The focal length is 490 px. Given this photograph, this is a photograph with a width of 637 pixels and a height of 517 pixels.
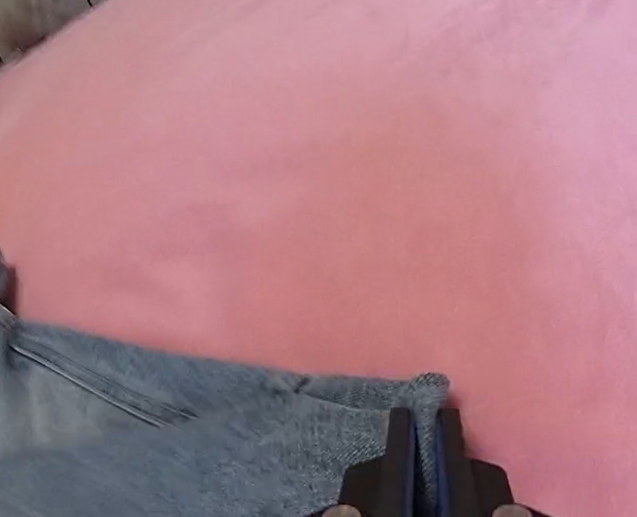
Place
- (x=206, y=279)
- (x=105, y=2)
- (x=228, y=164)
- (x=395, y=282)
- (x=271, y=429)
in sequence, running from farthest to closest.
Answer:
1. (x=105, y=2)
2. (x=228, y=164)
3. (x=206, y=279)
4. (x=395, y=282)
5. (x=271, y=429)

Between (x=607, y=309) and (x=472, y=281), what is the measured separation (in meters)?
0.045

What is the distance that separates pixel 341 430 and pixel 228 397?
1.89 inches

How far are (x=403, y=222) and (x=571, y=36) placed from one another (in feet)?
0.490

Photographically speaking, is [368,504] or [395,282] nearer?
[368,504]

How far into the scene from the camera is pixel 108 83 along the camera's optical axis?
500mm

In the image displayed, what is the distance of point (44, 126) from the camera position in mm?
529

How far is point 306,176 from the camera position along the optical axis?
22.6cm

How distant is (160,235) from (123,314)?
0.047 m

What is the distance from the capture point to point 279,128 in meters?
0.264

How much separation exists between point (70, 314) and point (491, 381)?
0.222 m

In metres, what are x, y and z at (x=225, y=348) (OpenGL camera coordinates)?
(-0.036, -0.034, -0.184)

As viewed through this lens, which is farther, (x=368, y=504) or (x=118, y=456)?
(x=118, y=456)

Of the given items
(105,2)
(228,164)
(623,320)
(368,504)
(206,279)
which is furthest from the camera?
(105,2)

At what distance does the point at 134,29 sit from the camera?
2.107ft

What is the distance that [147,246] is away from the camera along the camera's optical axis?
250mm

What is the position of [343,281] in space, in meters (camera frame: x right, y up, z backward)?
(0.009, -0.009, -0.178)

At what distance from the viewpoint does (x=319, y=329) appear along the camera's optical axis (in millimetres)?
169

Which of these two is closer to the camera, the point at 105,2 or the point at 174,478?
the point at 174,478

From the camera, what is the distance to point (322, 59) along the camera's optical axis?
11.77 inches

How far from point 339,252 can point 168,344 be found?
0.083 m

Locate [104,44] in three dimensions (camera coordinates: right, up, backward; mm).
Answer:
(-360, 342, -686)

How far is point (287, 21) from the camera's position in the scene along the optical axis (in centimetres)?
37.8
